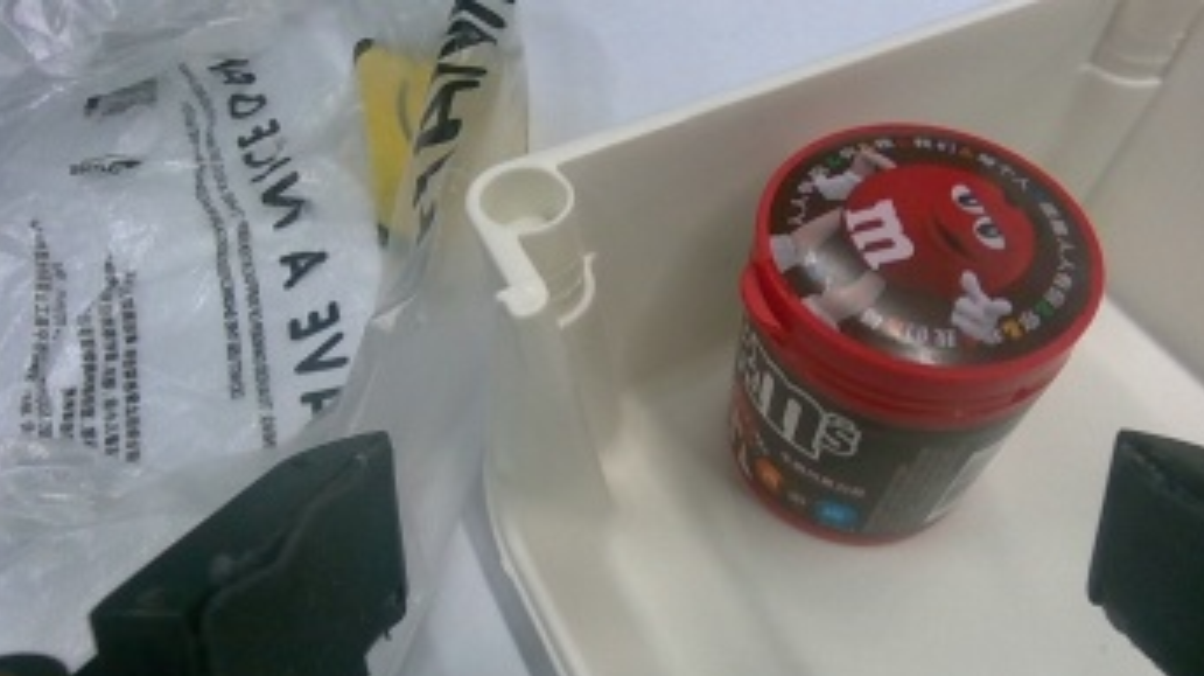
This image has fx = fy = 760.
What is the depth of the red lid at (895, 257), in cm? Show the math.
True size ~ 6.1 cm
Opposite edges: (765, 192), (1072, 346)
Apparent size = sqrt((1072 - 765)**2 + (346 - 192)**2) = 343 px
Distance = focal length * true size / apparent size = 760 * 6.1 / 343 = 13.5 cm
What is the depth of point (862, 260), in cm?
13.6
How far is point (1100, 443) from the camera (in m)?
0.205
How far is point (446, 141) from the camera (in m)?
0.192
